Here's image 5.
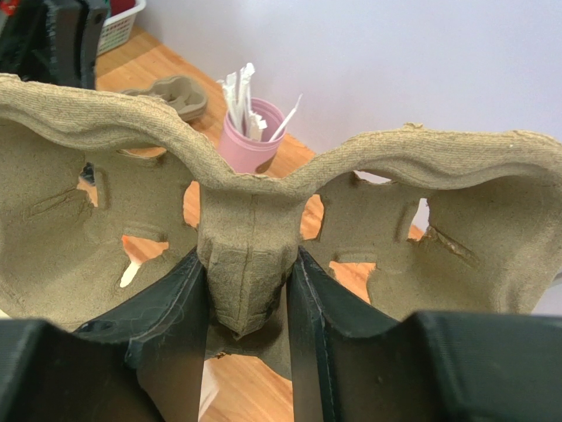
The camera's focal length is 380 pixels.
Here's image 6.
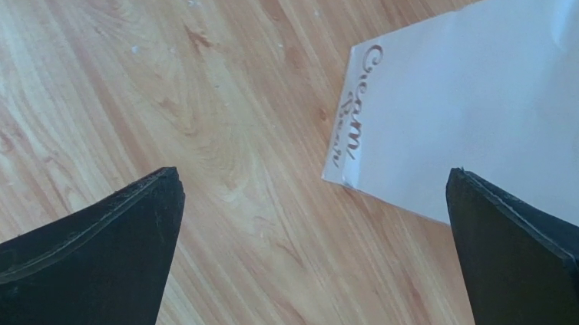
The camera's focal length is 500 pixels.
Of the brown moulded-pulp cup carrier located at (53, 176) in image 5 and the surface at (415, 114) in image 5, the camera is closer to the brown moulded-pulp cup carrier located at (53, 176) in image 5.
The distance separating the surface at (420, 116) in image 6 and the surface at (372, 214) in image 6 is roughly 16.0 centimetres.
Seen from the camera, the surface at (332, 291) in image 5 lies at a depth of 9.7 centimetres.
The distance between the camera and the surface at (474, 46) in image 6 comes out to 23.1 centimetres.
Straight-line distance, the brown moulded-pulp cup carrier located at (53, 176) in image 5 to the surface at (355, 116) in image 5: 67.4 centimetres.
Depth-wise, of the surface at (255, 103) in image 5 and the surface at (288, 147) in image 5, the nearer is the surface at (255, 103) in image 5.
